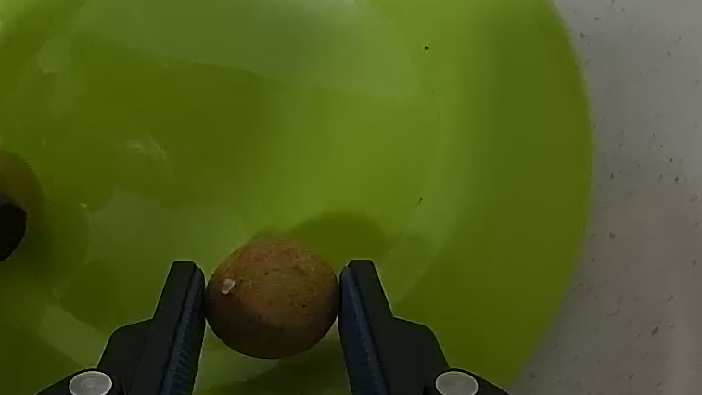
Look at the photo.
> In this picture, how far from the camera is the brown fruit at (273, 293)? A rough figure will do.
Roughly 11 centimeters from the viewpoint.
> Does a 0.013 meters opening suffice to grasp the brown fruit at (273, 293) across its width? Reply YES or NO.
NO
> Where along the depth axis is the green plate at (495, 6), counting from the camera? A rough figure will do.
The depth is 16 centimeters.
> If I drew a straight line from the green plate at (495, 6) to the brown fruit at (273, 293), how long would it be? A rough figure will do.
Close to 11 centimeters.
